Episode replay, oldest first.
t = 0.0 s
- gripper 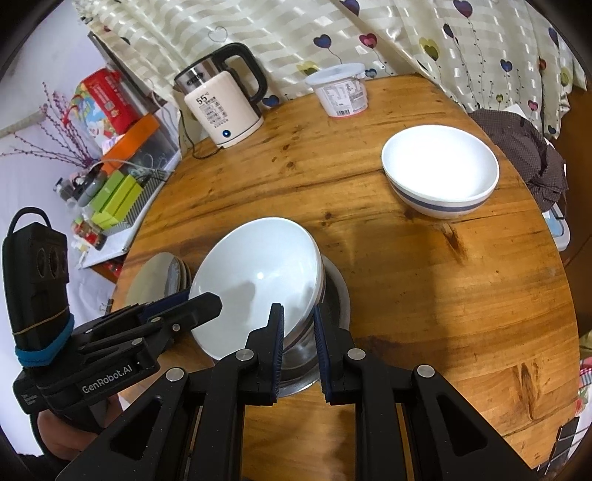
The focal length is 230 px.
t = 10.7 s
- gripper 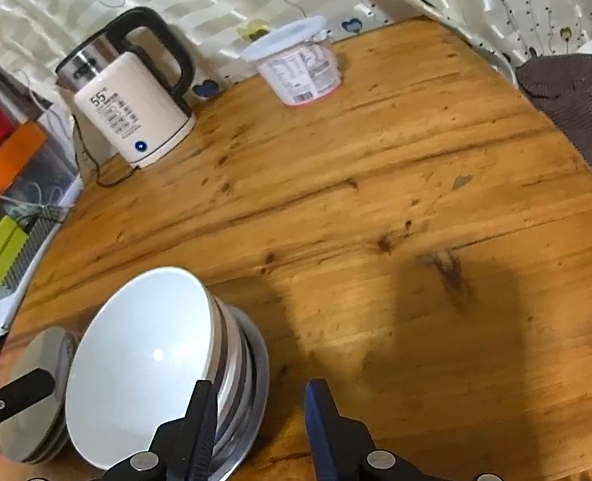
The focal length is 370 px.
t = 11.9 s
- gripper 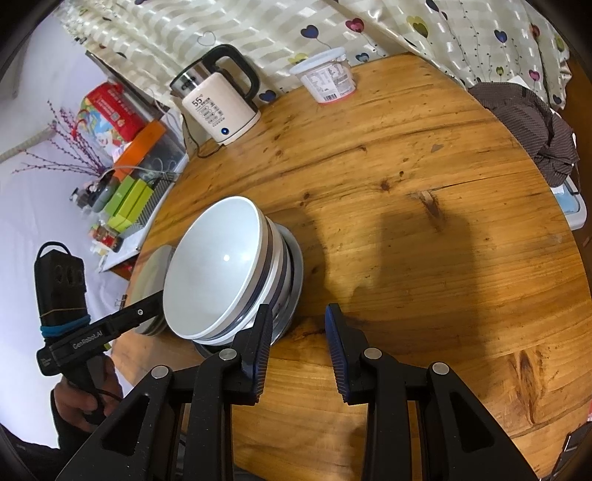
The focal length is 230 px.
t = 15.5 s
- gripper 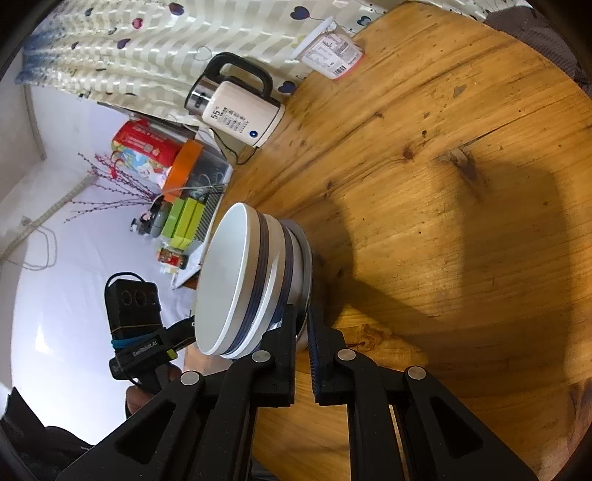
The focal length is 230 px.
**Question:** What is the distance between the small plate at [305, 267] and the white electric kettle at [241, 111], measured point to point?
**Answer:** 0.490 m

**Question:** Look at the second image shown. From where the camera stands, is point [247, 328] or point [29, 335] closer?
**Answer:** point [247, 328]

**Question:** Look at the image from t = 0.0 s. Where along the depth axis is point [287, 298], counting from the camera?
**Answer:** 0.167 m

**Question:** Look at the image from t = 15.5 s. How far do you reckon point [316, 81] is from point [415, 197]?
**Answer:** 0.443 m

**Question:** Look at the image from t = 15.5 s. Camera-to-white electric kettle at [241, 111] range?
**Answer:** 0.459 m

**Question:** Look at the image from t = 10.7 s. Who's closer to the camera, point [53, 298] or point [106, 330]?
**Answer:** point [106, 330]

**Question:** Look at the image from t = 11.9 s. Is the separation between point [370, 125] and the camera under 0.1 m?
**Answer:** no

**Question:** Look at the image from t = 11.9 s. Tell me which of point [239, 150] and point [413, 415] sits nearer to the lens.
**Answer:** point [413, 415]

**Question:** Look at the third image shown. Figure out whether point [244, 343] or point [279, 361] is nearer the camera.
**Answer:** point [244, 343]

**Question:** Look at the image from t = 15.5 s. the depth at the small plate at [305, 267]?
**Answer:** 0.136 m

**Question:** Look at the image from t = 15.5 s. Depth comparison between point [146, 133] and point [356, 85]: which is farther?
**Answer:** point [146, 133]

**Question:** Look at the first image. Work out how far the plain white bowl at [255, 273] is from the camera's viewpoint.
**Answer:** 0.188 m

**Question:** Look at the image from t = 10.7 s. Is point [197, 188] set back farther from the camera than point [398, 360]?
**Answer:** yes

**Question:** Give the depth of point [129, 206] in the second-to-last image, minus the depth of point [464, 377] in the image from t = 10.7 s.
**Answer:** 0.434 m

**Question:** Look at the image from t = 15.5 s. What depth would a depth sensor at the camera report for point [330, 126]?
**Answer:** 0.265 m

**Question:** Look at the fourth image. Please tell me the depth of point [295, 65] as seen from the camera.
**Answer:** 0.467 m

